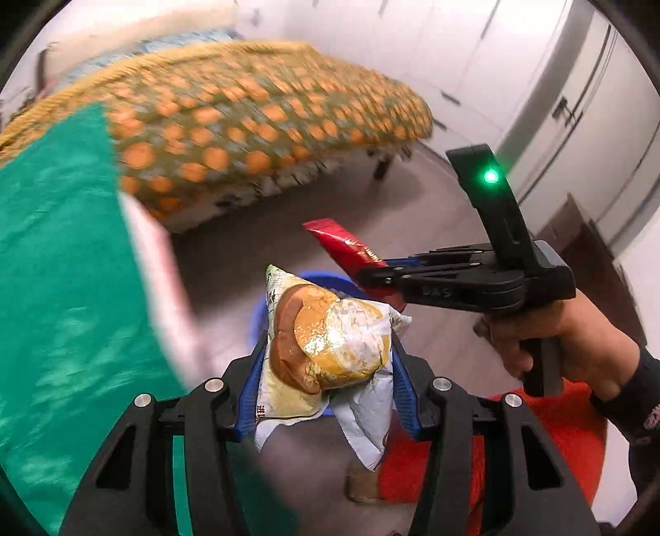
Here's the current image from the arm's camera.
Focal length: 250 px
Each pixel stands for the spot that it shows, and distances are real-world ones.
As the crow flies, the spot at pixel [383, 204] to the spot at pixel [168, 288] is 1041 millimetres.
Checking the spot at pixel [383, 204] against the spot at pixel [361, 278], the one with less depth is the spot at pixel [361, 278].
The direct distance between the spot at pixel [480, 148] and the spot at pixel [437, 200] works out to 1295 millimetres.
